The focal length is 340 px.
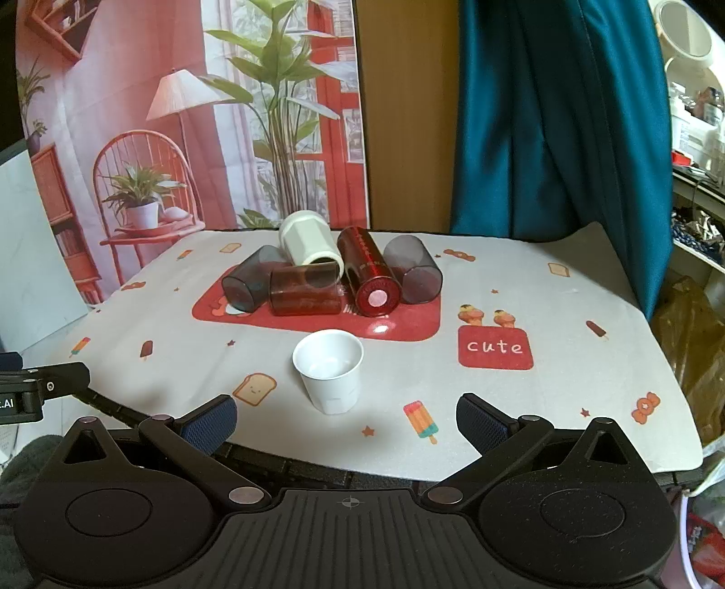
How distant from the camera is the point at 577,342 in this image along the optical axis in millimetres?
376

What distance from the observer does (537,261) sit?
54.8 cm

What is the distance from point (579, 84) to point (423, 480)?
533 mm

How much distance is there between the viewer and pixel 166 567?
3.4 centimetres

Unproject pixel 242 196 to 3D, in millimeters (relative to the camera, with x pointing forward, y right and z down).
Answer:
(886, -308, -342)

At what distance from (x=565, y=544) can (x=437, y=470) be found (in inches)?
10.27

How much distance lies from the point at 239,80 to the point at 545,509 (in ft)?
3.115

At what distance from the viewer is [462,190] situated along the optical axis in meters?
0.596

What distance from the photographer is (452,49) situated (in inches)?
17.94

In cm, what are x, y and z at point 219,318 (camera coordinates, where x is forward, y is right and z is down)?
(48.0, -19.6, 0.3)

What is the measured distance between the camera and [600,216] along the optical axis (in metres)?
0.461

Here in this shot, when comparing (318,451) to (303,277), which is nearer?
(318,451)

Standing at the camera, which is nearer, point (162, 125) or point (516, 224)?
point (516, 224)

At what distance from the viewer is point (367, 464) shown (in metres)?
0.286

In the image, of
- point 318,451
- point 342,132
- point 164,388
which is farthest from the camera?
point 342,132

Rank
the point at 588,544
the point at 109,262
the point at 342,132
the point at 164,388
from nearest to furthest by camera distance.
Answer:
the point at 588,544 < the point at 164,388 < the point at 342,132 < the point at 109,262

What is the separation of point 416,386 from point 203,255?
53.8cm

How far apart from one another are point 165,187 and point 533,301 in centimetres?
99.7

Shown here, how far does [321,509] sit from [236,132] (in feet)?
3.063

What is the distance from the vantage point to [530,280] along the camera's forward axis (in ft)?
1.634

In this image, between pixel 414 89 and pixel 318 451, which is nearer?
pixel 318 451

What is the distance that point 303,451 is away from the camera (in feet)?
0.986

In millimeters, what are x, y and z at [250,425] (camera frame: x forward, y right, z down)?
(328, -104, 113)
